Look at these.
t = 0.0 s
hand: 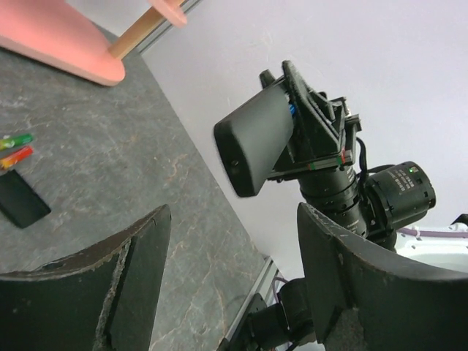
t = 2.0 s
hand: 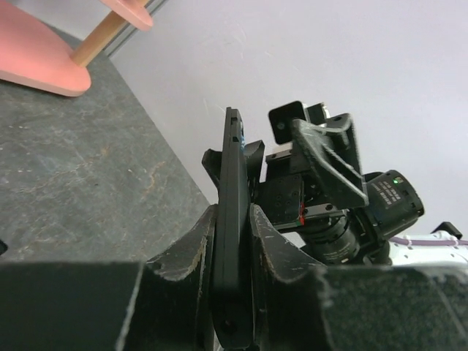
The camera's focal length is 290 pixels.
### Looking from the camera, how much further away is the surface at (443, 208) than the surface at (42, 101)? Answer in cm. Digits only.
23.7

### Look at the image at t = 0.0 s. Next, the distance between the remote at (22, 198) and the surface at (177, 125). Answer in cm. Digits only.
49.9

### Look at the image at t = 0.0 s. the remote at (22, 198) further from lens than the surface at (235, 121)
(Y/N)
Y

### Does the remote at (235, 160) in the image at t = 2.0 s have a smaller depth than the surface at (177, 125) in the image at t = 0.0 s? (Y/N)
Y

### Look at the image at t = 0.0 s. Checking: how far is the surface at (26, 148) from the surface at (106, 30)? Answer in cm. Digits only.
54.8

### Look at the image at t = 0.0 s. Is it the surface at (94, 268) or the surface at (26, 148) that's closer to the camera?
surface at (94, 268)

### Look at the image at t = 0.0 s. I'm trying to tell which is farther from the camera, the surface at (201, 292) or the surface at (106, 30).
surface at (106, 30)

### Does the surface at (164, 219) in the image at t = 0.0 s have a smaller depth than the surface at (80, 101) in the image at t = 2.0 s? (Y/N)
Y

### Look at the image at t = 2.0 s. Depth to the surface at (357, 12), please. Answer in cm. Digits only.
66.8

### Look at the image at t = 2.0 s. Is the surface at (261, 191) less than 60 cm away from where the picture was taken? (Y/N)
Y

